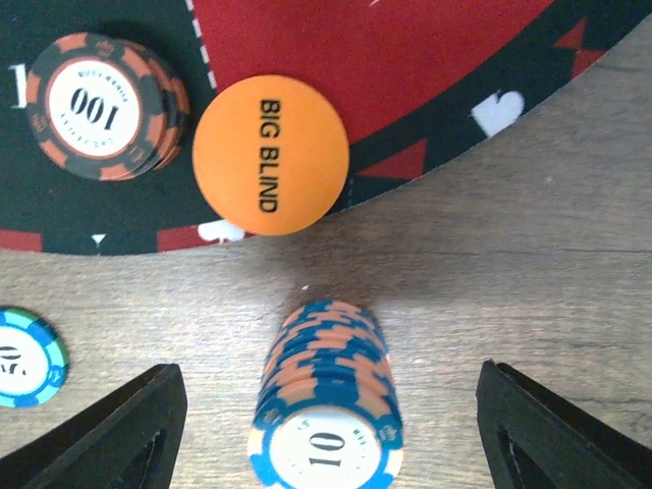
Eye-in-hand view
Jaw opening for the orange chip?
1) 4.6 in
2) 3.0 in
3) 7.2 in
4) 1.9 in
4
What's the distance from my viewpoint to the orange chip?
1) 4.8 in
2) 3.0 in
1
